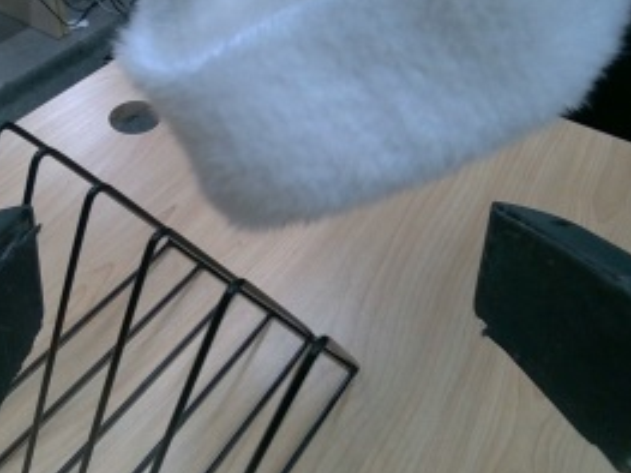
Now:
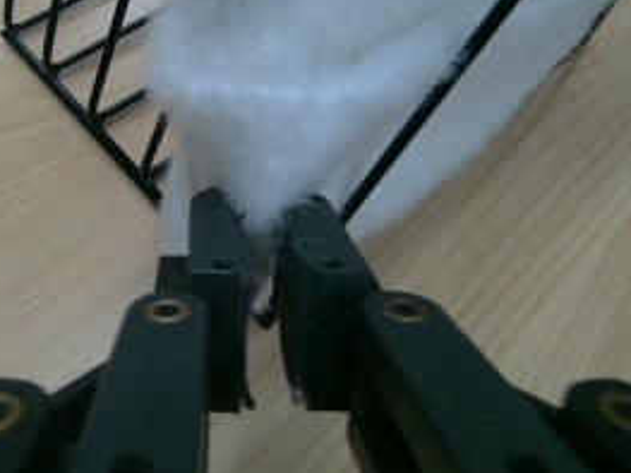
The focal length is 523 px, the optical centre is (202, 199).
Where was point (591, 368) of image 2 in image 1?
out of view
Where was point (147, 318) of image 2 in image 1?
on the gripper
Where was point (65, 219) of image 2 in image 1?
out of view
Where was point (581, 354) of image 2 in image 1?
out of view
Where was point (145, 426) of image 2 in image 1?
on the gripper
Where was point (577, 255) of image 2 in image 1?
out of view
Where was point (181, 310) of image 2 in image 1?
on the gripper
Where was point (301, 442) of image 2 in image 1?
out of view
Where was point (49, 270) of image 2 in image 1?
out of view
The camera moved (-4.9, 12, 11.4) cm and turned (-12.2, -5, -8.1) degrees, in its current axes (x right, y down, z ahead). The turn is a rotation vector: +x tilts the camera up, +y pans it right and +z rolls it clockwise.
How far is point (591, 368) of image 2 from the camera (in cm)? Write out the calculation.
In image 1: out of view, so can't triangulate
Depth ≈ 15.3 cm
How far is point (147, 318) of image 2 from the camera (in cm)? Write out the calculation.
In image 1: it moves with the camera, so can't triangulate
Depth ≈ 6.7 cm
